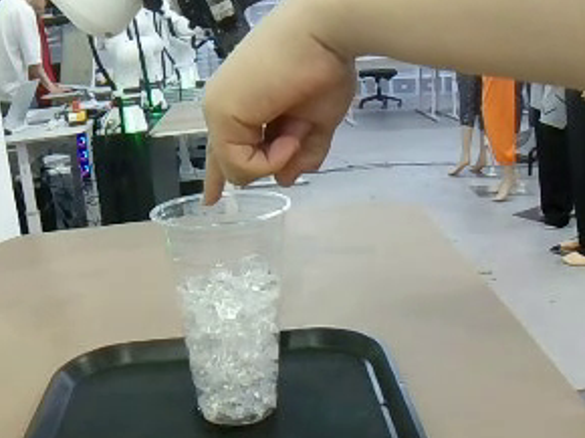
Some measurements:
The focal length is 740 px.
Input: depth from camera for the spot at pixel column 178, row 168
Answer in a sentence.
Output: That's 3.68 metres.
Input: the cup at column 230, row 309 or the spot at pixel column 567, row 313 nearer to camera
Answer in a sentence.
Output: The cup at column 230, row 309 is closest.
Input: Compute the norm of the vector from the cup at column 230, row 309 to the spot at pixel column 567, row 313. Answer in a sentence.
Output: I get 2.66 metres.
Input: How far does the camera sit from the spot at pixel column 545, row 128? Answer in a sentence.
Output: The spot at pixel column 545, row 128 sits about 3.81 metres away.
